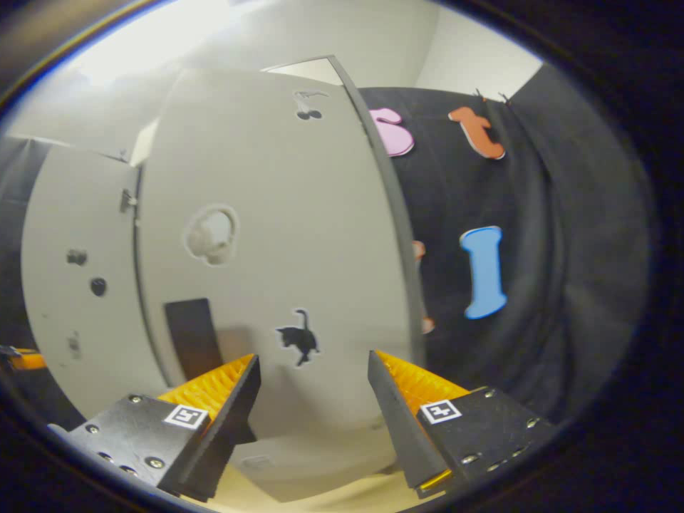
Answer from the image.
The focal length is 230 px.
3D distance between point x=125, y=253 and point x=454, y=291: 85cm
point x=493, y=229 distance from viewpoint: 63cm
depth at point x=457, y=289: 64cm
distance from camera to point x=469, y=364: 63cm
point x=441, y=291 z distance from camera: 64cm
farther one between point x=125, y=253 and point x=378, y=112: Point x=378, y=112
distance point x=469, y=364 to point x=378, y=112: 104cm
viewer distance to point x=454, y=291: 64cm
